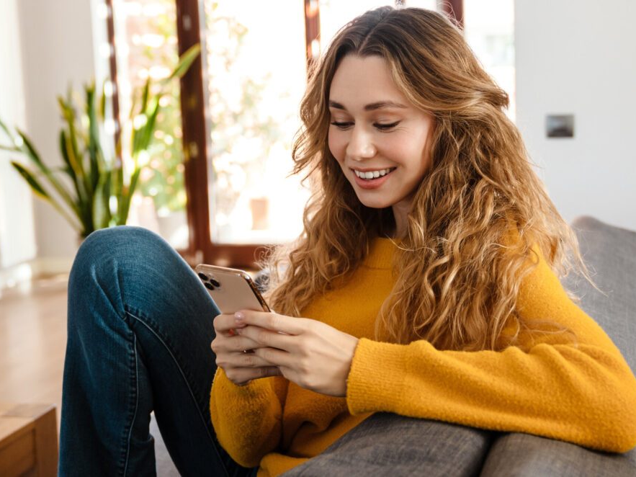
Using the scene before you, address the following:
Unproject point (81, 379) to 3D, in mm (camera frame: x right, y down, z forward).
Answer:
(-412, 245, 1247)

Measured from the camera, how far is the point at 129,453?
121 cm

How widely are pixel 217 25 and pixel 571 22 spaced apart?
2.52m

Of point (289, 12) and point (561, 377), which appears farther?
point (289, 12)

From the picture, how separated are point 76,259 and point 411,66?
65cm

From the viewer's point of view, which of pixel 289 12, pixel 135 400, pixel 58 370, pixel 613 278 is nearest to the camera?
pixel 135 400

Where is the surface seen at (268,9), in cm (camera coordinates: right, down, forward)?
(-30, -139, 434)

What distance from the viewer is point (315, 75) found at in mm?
1329

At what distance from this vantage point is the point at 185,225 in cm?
466

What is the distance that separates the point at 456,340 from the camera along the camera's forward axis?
104cm

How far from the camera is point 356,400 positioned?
0.89 meters

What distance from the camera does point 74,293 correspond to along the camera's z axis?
1.23 metres

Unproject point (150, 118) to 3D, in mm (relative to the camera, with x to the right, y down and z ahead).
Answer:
(-937, -670, 3994)

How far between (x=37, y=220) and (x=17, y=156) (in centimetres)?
48

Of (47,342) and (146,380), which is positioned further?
(47,342)

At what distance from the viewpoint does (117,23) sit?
4.57 metres

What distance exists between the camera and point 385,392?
2.88ft

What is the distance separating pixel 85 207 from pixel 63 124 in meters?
0.81

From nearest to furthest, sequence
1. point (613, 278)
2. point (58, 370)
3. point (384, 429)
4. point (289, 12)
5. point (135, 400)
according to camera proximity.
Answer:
point (384, 429) < point (135, 400) < point (613, 278) < point (58, 370) < point (289, 12)

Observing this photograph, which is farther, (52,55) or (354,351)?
(52,55)

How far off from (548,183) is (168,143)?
269 cm

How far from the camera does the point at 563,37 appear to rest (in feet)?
8.17

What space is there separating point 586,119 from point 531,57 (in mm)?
293
